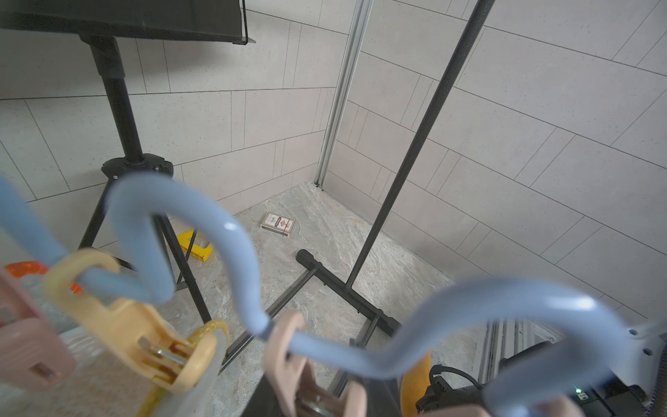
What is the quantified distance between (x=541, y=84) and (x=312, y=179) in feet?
2.35

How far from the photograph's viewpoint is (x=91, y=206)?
1.365ft

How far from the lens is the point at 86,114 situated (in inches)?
13.88

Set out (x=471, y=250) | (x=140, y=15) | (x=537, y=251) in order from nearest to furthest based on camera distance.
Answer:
1. (x=140, y=15)
2. (x=537, y=251)
3. (x=471, y=250)

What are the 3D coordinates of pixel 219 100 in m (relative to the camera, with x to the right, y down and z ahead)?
(-0.227, -0.239, 0.502)

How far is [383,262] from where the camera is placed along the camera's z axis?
0.72m

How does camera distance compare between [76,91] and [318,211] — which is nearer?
[76,91]

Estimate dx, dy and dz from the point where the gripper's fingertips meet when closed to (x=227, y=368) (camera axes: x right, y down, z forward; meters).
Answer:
(-0.171, 0.198, 0.316)

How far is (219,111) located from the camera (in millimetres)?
515

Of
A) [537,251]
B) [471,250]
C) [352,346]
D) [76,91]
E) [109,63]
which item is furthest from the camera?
[471,250]

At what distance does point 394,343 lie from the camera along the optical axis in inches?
2.77

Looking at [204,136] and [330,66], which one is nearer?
[204,136]

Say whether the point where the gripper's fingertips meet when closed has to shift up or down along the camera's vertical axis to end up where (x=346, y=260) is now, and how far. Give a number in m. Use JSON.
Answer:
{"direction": "down", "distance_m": 0.065}

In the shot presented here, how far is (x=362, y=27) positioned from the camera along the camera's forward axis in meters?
0.70

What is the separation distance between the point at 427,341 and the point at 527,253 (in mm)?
802

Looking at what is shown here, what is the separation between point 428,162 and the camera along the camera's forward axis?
2.375 feet

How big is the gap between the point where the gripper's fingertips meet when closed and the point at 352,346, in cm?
46.4

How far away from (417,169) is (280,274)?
1.718 feet

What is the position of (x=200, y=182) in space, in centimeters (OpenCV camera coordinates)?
(-30.2, -8.3, 56.8)

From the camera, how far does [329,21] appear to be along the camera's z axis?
0.63 meters

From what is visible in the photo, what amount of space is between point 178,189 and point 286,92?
0.66 meters

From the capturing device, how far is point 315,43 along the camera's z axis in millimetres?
627

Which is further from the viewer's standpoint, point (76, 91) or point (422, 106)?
point (422, 106)

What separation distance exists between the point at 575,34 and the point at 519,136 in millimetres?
193

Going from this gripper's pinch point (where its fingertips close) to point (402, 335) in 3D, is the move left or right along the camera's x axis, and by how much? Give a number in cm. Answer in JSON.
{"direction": "right", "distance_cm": 2.3}

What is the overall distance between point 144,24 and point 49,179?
307mm

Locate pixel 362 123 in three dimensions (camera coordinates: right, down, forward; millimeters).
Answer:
(132, -311, 814)
